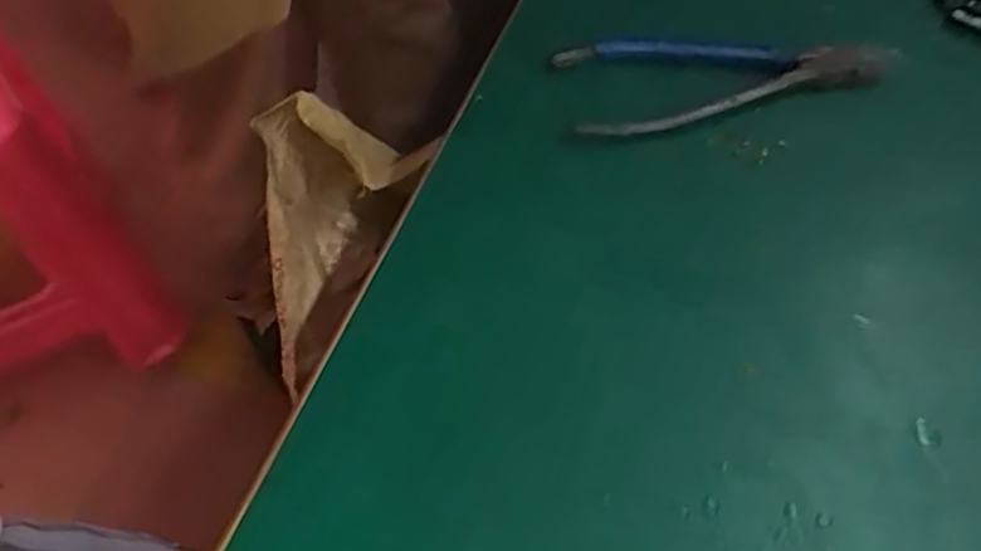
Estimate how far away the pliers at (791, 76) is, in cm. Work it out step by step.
Edge pixels: (552, 65), (891, 65)
True span parallel to the image plane ≈ 14.9 cm
Span in pixels = 891 - 552 = 339 px
Focal length ≈ 820 px
Depth = focal length · true span / span in pixels = 820 · 14.9 / 339 = 36.0 cm
